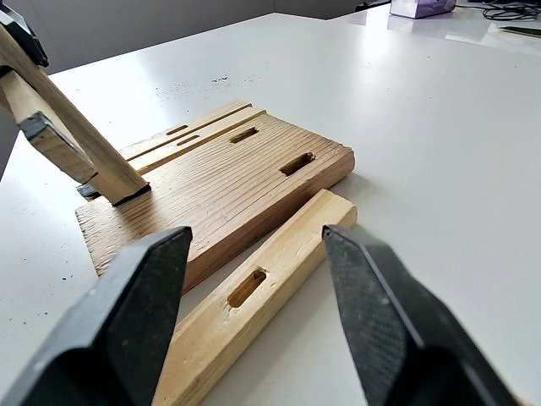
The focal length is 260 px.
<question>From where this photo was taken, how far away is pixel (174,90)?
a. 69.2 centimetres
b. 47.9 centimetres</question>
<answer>b.</answer>
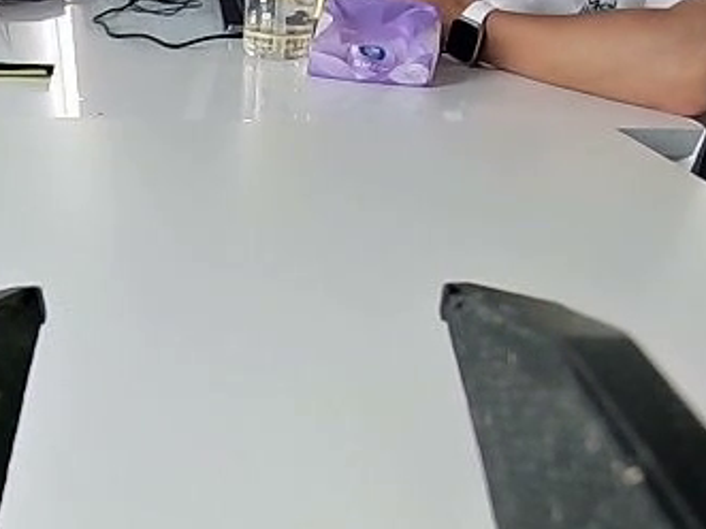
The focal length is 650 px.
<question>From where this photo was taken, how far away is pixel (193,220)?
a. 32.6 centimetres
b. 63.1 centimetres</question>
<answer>a.</answer>
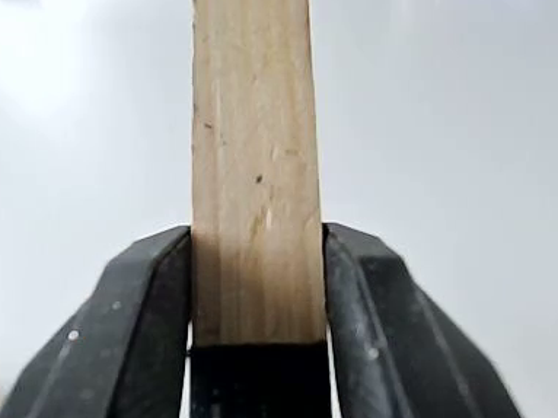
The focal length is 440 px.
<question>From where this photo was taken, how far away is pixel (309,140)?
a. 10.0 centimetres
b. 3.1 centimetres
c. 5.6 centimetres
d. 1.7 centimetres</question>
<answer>a.</answer>
